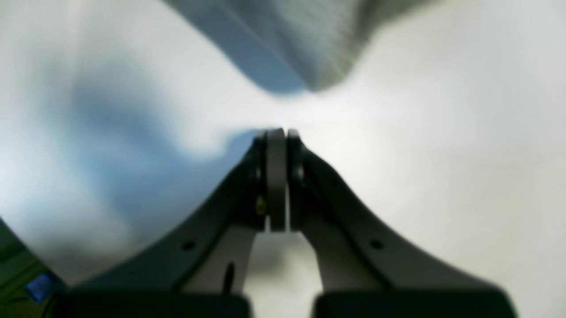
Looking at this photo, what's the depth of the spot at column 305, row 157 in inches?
3.7in.
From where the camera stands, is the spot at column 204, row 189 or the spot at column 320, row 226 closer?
The spot at column 320, row 226.
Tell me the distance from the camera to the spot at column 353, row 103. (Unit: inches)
4.6in.
